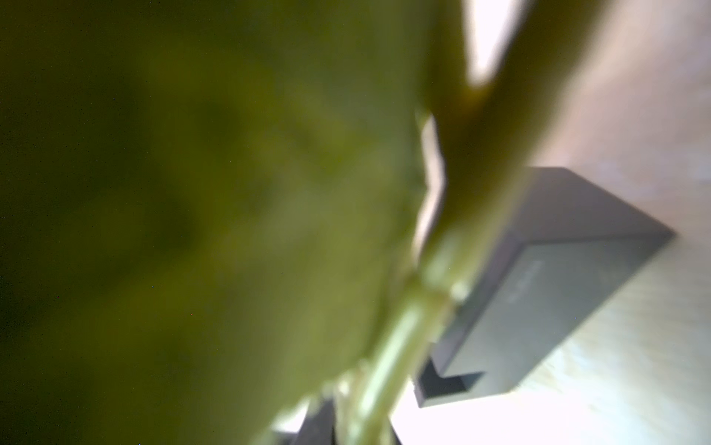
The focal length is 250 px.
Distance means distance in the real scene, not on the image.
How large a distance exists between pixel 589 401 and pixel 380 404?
109mm

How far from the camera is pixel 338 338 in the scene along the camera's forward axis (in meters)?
0.08

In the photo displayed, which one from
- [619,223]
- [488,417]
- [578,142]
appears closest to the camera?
[619,223]

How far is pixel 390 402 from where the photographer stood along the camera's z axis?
0.07m

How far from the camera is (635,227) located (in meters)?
0.09

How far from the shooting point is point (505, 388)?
5.71 inches

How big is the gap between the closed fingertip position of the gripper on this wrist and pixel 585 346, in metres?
0.11

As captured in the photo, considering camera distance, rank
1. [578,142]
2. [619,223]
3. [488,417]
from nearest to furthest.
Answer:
[619,223]
[578,142]
[488,417]

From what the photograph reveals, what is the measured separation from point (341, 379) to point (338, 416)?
0.043 feet

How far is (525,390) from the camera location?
5.50 inches

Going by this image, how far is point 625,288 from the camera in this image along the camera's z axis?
9.6cm

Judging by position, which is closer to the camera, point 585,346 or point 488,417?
point 585,346

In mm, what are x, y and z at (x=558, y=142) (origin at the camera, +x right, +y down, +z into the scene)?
(104, -32, 121)

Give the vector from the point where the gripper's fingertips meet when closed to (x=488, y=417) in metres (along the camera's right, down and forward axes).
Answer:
(0.095, 0.077, 0.073)

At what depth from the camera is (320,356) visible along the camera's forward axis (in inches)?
3.11

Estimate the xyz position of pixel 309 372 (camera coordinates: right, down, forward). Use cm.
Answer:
(-1.2, 4.6, 7.8)

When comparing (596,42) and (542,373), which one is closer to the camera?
(596,42)

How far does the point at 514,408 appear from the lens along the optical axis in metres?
0.15

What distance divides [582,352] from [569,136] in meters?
0.09

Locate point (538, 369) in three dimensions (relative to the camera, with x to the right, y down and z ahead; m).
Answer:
(0.102, 0.077, 0.132)

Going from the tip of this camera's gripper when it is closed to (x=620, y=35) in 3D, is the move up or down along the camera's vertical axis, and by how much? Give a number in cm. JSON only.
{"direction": "up", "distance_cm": 11.5}

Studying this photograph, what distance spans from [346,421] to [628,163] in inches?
5.16

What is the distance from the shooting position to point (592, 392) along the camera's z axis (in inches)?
4.21

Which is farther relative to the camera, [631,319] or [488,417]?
[488,417]

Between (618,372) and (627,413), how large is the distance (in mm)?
13
